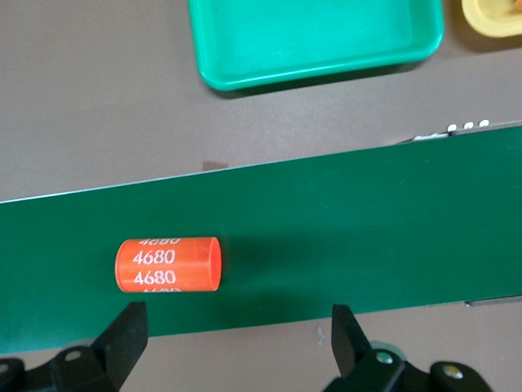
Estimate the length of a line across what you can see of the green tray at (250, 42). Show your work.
True size ≈ 24.7 cm
Opposite edges: (195, 45), (438, 45)
Size in the image = 438 − 195 = 243 px
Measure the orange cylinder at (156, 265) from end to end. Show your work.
True size ≈ 8.8 cm
Opposite edges: (115, 266), (221, 264)
Size in the image = √((221 − 115)² + (266 − 264)²) = 106 px
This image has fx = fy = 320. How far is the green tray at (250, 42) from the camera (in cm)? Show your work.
Distance = focal length × true size / size in the image = 320 × 24.7 / 243 = 32.5 cm
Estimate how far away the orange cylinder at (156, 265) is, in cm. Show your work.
Distance = focal length × true size / size in the image = 320 × 8.8 / 106 = 26.6 cm
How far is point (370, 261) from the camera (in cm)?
28.5
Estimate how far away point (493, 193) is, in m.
0.277
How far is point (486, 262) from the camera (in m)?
0.281
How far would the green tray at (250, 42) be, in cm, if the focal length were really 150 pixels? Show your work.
Distance = focal length × true size / size in the image = 150 × 24.7 / 243 = 15.2 cm
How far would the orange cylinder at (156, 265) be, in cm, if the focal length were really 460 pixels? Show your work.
Distance = focal length × true size / size in the image = 460 × 8.8 / 106 = 38.2 cm
